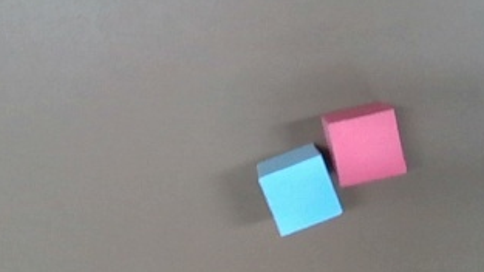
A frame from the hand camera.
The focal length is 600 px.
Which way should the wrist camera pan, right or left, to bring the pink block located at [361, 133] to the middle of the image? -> right
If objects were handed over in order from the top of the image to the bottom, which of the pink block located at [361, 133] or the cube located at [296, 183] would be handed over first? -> the pink block
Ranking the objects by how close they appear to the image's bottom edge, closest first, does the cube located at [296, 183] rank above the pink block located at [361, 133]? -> yes
